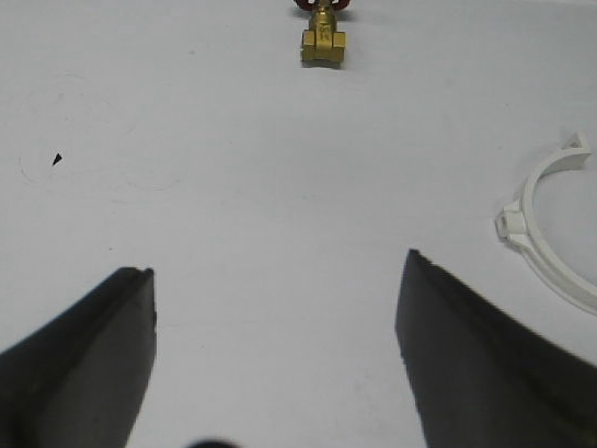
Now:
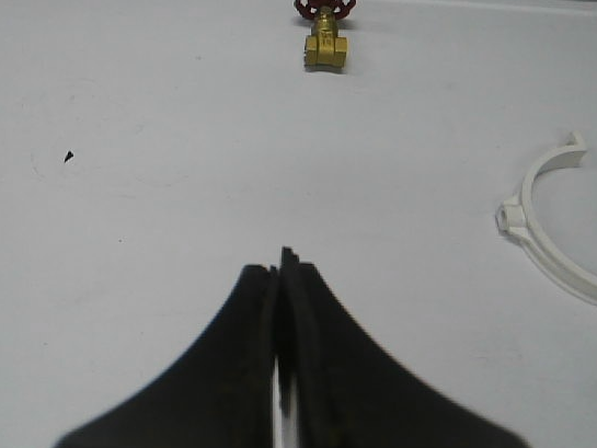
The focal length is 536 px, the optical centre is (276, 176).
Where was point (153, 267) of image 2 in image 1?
hidden
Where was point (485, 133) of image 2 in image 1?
[487, 132]
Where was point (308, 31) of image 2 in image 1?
[305, 23]
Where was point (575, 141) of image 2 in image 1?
[579, 143]
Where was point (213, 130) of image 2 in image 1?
[206, 131]
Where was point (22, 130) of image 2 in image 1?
[9, 131]
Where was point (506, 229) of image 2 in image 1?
[506, 236]
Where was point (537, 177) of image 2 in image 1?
[538, 181]
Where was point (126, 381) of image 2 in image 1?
hidden
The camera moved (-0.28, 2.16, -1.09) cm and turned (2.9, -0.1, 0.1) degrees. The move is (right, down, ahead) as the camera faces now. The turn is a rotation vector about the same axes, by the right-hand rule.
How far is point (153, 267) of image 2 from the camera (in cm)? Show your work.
Match in image 1: hidden, so can't triangulate
Depth by eye ≈ 34.2 cm
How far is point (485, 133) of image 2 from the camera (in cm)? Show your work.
Match in image 1: (487, 132)
Lens distortion: small
Without the rotation = (487, 132) rotated by (-2.9, 0.1, -0.1) degrees = (487, 159)
Disparity in y = 159 - 133 = 26 px
Pixels from centre = 159 - 176 = -17 px
Depth = (focal length × move down - pixels from centre × move ahead) / disparity = (536 × 2.16 - (-17) × (-1.09)) / 26 = (1157.76 - 18.53) / 26 = 1139.23 / 26 = 43.8 cm
